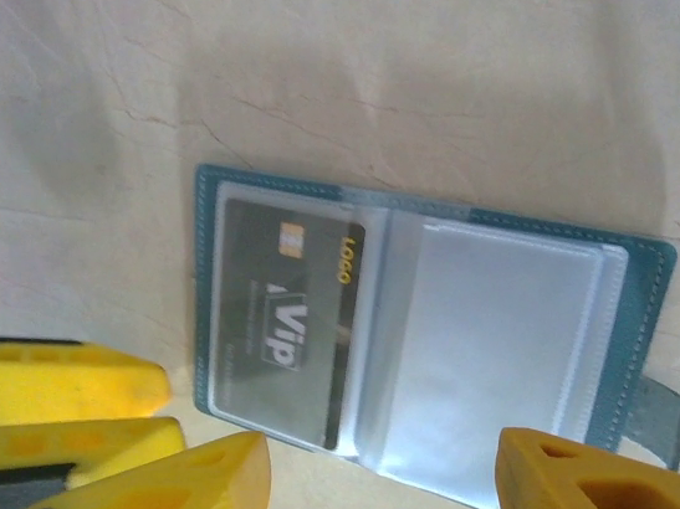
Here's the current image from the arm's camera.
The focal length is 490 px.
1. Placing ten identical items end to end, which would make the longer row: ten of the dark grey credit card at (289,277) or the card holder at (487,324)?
The card holder
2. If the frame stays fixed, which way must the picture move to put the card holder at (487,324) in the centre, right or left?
Left
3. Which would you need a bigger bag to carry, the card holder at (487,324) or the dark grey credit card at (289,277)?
The card holder
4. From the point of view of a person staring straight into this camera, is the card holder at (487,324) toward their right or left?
Left
